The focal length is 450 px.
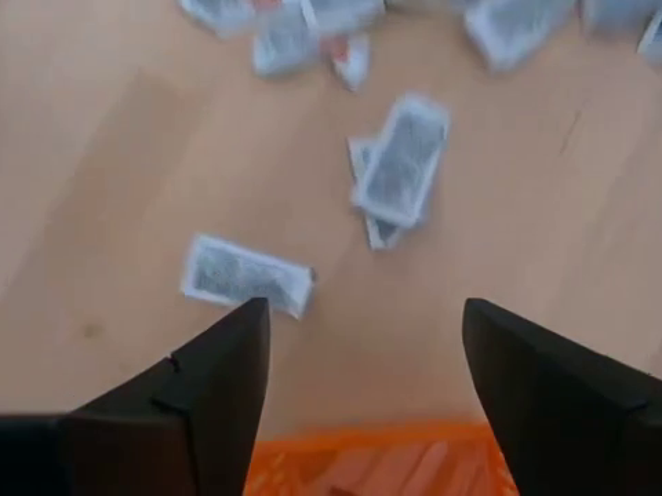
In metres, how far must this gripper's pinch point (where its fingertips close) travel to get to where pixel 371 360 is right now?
0.100

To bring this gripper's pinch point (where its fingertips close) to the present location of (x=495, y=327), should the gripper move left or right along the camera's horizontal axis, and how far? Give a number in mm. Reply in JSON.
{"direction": "right", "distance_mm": 24}

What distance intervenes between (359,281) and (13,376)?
17.8cm

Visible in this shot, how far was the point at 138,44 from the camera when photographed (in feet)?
0.744

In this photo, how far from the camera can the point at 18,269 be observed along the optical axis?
0.219 metres

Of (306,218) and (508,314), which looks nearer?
(508,314)

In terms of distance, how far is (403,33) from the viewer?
0.218 m

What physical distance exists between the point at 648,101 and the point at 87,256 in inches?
10.91

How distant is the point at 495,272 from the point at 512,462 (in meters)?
0.132

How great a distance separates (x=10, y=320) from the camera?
21.7 centimetres

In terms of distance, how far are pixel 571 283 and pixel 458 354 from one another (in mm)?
60

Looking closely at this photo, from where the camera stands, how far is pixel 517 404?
7.9 cm

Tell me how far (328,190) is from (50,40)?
0.171 metres

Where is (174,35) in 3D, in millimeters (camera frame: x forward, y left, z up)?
(226, 81, 110)

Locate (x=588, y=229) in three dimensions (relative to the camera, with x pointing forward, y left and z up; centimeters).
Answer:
(20.4, -11.6, 0.8)

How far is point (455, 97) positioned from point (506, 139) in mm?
31

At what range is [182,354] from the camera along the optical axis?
7.4cm

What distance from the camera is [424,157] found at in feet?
0.692

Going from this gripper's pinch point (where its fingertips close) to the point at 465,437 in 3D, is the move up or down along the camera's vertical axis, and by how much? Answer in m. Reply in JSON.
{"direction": "down", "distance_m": 0.063}

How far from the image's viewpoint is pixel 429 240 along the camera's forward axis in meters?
0.207

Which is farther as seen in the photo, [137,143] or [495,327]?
[137,143]

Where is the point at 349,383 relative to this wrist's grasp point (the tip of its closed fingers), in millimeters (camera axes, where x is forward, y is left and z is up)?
(93, -1, -43)

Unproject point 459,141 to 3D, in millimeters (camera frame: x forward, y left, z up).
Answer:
(211, -60, 50)

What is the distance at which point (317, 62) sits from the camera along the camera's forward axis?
219mm

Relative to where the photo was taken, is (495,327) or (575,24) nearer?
(495,327)
